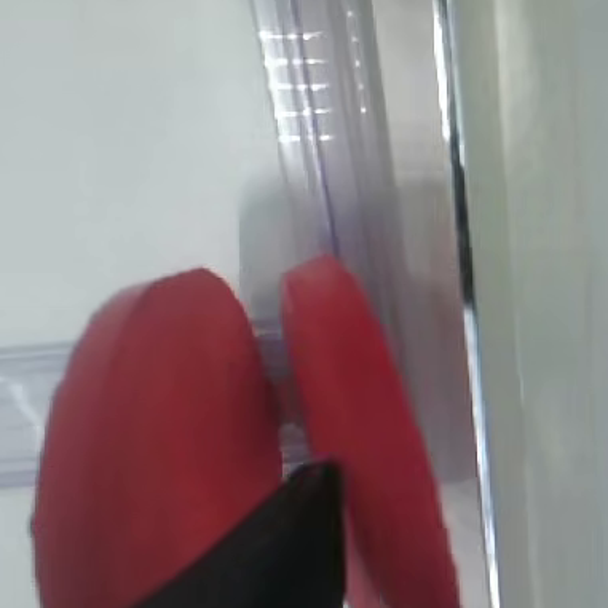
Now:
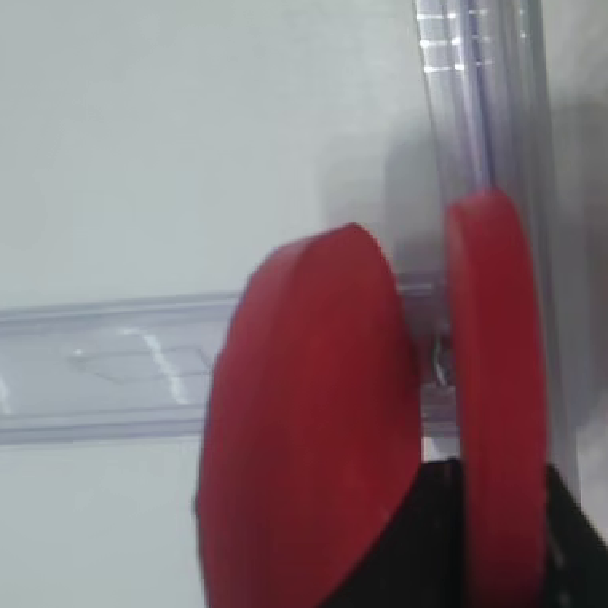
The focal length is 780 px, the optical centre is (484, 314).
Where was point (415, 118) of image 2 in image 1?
[271, 177]
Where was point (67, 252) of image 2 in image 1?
out of view
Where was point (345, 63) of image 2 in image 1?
[200, 123]
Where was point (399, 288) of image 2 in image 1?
[256, 331]
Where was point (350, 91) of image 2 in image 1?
[205, 149]
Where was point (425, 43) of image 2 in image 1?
[279, 114]
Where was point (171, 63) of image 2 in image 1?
[28, 120]
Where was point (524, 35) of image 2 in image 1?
[366, 111]
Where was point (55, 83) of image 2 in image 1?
out of view
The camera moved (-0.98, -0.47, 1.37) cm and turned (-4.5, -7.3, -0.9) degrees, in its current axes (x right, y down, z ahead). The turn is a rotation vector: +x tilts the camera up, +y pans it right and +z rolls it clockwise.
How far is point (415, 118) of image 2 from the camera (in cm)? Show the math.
Match in image 1: (271, 177)
Lens distortion: small
Corrected for the turn = (271, 177) rotated by (4.5, 7.3, 0.9) degrees = (375, 115)
Shift in x = 375 − 415 = -40 px
Pixels from centre = 375 − 484 = -109 px
Depth = (focal length × move right − pixels from centre × move ahead) / shift = (780 × (-0.98) − (-109) × 1.37) / (-40) = (-764.4 − (-149.33)) / (-40) = -615.07 / (-40) = 15.4 cm
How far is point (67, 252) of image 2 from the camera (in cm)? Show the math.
Match in image 1: out of view, so can't triangulate
Depth by eye ≈ 16.9 cm
